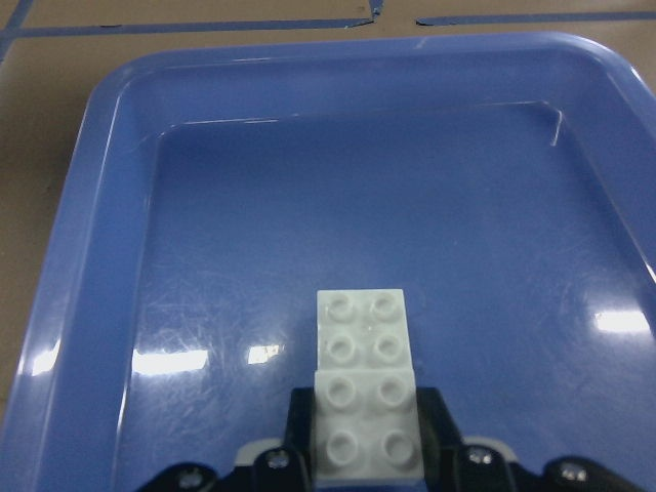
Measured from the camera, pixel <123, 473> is 15.8 cm away.
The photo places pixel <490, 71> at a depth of 25.3 cm.
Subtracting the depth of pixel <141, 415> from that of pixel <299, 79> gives 7.6 cm.
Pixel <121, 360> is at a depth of 17.8 cm.
